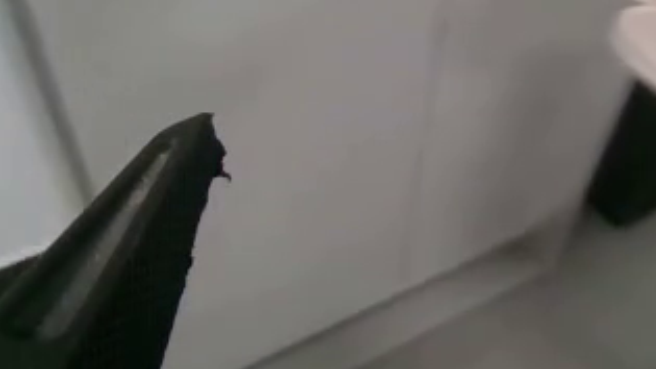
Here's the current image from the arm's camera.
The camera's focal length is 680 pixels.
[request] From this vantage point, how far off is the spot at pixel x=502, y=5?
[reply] Roughly 17.4 in from the viewpoint.
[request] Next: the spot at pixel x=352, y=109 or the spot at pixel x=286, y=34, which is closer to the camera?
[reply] The spot at pixel x=286, y=34 is nearer.
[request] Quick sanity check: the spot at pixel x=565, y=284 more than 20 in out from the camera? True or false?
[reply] True
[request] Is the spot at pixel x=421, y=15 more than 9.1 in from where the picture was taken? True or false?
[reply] True
